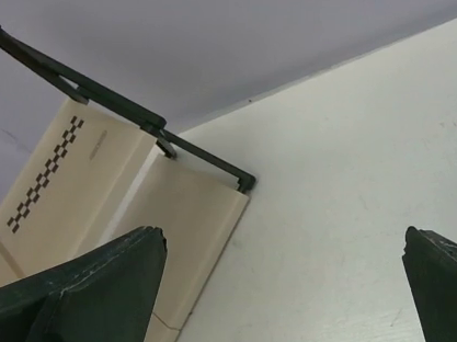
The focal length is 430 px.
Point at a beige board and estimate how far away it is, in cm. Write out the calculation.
Position in the image: (52, 218)
Edge pixels: (22, 267), (114, 118)
Size in the image = sqrt((114 - 22)^2 + (267 - 118)^2) = 175 px
True size ≈ 22.3 cm
Distance = focal length * true size / size in the image = 430 * 22.3 / 175 = 54.8 cm
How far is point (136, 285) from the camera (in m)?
0.111
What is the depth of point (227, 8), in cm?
64.1
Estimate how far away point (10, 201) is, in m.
0.639
